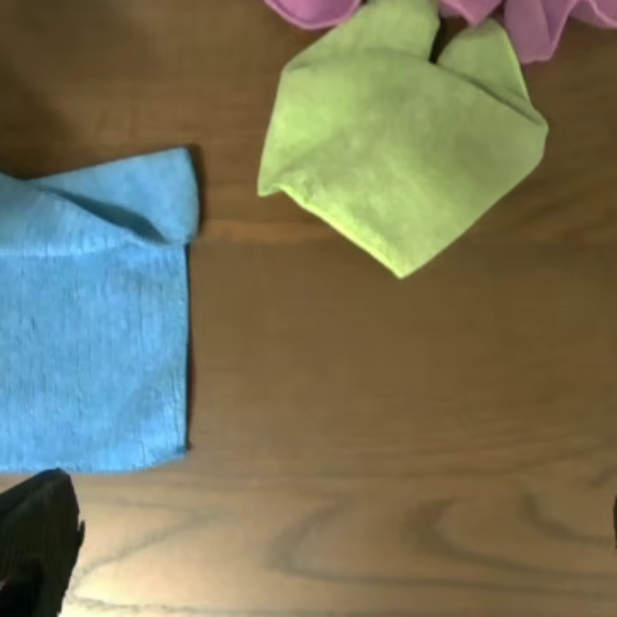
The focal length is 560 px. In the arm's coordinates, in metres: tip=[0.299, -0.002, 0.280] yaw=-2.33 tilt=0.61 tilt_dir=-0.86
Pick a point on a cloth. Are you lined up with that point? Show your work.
Cloth: at (405, 136)
Going straight down, the gripper lands at: (310, 432)
Offset right in the image ≈ 0.060 m
Offset up in the image ≈ 0.194 m
Image right, in the arm's axes = (cos(yaw), sin(yaw)) = (cos(-2.33), sin(-2.33)) = (-0.688, -0.725)
Image up, in the arm's axes = (-sin(yaw), cos(yaw)) = (0.725, -0.688)
Move = offset right × image right + offset up × image up = 0.060 × (-0.688, -0.725) + 0.194 × (0.725, -0.688) = (0.099, -0.177) m
New position = tip + move = (0.299, -0.002) + (0.099, -0.177) = (0.398, -0.179) m
Length of the move = √(0.099² + (-0.177)²) = 0.203 m
Lined up (within 0.02 m)? 0.203 ≥ 0.02, so no
